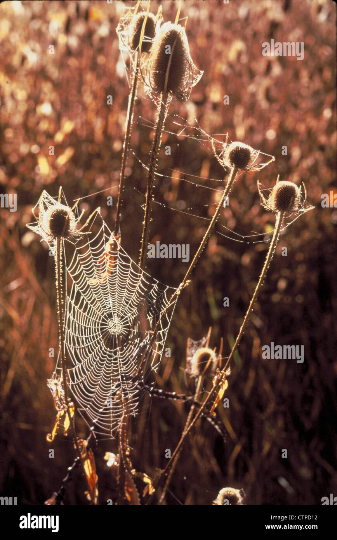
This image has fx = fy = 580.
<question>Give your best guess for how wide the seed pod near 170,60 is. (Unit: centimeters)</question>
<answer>roughly 3.9 cm</answer>
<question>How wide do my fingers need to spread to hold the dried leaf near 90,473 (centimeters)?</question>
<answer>Probably around 1.0 cm.</answer>
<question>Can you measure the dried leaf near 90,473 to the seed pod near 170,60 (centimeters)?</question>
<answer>Best guess: 40.4 cm.</answer>
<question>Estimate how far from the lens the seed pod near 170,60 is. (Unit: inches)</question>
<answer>The depth is 21.0 in.</answer>
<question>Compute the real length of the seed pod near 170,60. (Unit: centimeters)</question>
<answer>Approximately 6.4 cm.</answer>
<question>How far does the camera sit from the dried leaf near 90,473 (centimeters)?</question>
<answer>Somewhere near 57.9 cm.</answer>
